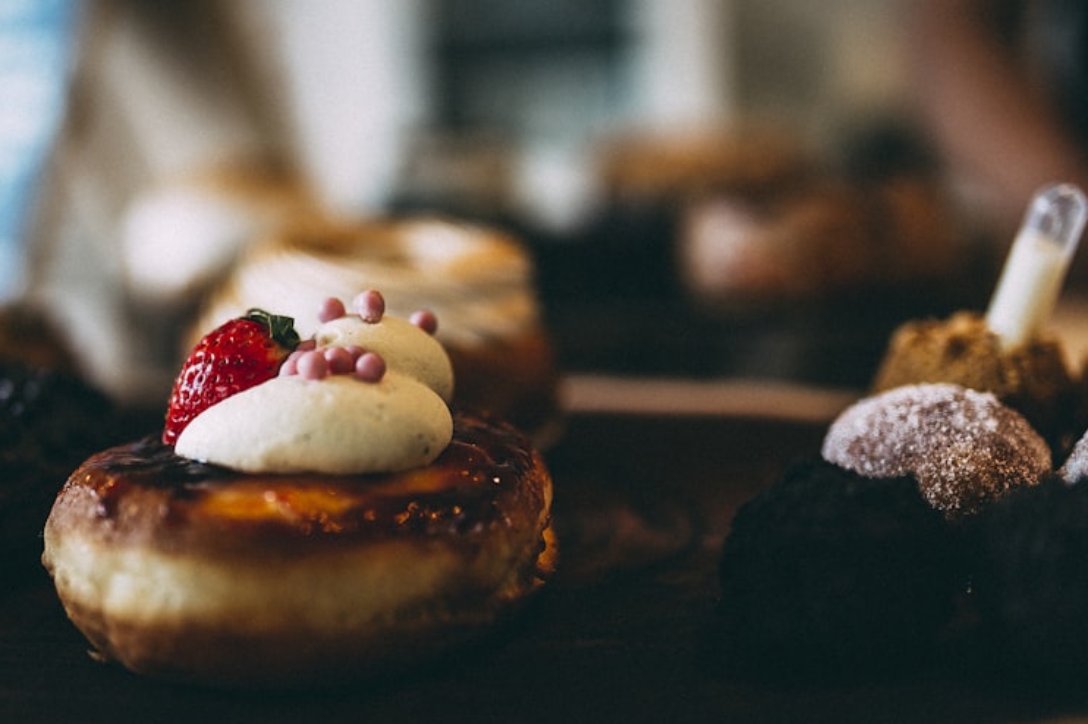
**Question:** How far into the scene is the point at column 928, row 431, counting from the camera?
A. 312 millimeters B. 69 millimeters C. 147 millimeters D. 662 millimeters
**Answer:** A.

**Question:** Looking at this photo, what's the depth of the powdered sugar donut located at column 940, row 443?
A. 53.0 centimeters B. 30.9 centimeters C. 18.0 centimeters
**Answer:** B.

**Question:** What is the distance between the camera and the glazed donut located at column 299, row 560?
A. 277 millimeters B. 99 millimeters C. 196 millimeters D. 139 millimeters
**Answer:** A.

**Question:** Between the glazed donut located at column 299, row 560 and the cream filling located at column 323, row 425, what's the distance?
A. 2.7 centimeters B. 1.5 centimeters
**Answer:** A.

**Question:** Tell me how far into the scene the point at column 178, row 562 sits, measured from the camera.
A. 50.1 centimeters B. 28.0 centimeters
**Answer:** B.

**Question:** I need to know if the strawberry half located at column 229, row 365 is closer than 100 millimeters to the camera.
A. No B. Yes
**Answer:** A.

